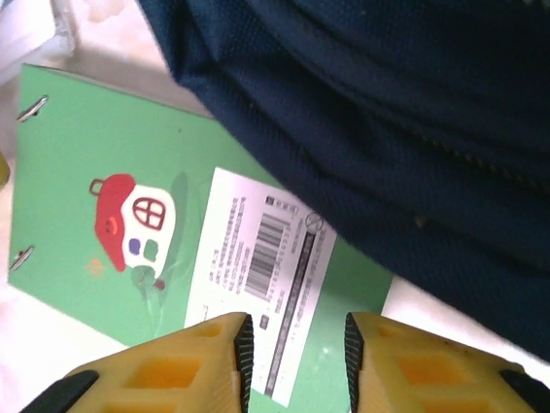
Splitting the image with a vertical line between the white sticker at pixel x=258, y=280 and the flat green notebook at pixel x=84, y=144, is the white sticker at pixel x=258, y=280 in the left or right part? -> Right.
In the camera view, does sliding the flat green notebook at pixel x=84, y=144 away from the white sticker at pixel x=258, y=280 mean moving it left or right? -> Left.
